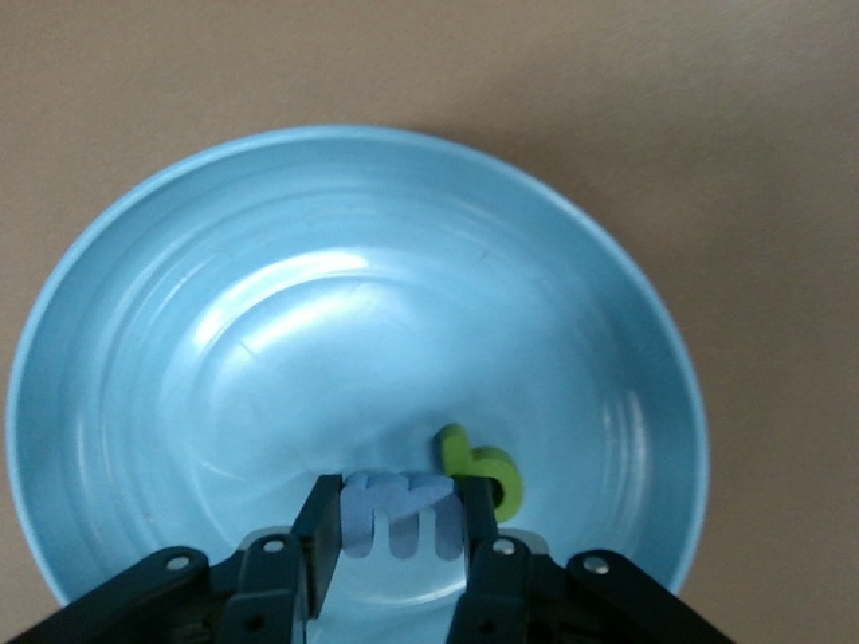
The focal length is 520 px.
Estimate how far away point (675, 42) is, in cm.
14.4
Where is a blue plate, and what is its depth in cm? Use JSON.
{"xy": [309, 298], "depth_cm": 16.0}
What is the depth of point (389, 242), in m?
0.15
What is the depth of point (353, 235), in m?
0.15
